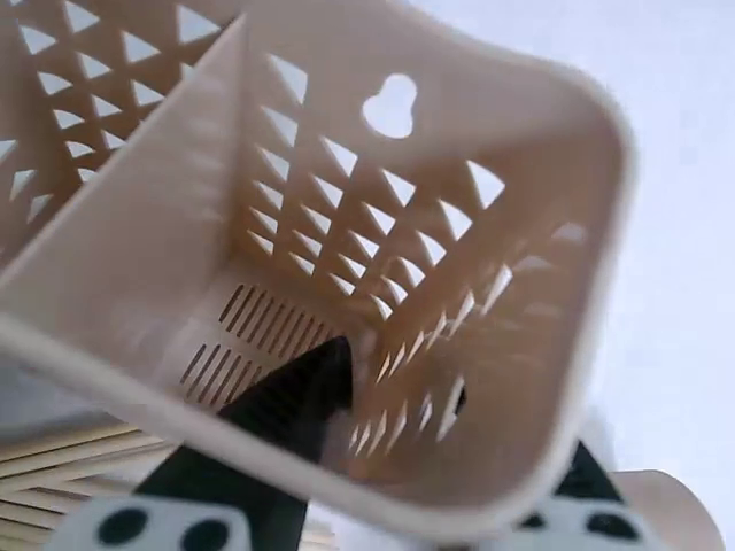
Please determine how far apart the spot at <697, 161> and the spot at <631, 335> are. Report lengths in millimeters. Just about 87 millimeters.
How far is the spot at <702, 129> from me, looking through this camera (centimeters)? It's roughly 24 centimeters from the lens.
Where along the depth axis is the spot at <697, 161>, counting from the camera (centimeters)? Approximately 24 centimeters.
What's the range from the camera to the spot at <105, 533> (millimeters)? It's about 70 millimeters away.
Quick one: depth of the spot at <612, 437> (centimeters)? Roughly 23 centimeters.
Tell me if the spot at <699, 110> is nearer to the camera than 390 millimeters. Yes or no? Yes.
